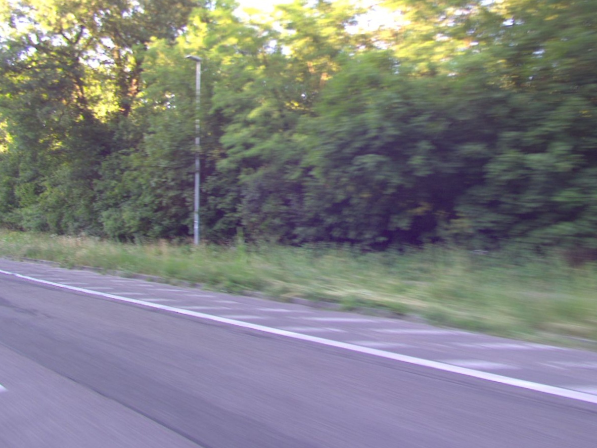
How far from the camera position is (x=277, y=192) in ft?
67.1

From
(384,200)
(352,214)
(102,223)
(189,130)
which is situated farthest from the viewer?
(102,223)

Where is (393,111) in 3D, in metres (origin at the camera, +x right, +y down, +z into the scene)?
(2.48, -2.84, 12.91)

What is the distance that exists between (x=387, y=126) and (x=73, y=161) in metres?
29.4

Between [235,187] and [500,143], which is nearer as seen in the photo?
[500,143]

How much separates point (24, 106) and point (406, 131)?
2550 cm

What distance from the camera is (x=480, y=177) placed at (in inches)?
537

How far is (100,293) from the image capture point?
39.6 feet

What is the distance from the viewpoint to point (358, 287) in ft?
36.0

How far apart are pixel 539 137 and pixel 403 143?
11.3 ft

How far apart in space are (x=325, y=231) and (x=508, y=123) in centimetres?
787

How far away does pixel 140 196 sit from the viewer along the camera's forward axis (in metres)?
27.3

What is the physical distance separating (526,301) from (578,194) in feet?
14.6

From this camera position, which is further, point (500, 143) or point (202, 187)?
point (202, 187)

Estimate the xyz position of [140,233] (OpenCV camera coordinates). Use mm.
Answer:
(-8374, 484, 27550)

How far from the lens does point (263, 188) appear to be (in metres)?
20.6

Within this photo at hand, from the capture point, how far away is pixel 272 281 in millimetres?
12032

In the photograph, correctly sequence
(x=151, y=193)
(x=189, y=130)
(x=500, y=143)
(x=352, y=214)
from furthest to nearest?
(x=151, y=193)
(x=189, y=130)
(x=352, y=214)
(x=500, y=143)

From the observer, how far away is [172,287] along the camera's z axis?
44.9 ft

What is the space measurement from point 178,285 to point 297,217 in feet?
20.5

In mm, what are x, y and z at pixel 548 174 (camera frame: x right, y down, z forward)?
(5751, -1093, 11217)

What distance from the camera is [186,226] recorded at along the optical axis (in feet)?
92.6

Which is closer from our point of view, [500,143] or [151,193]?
[500,143]
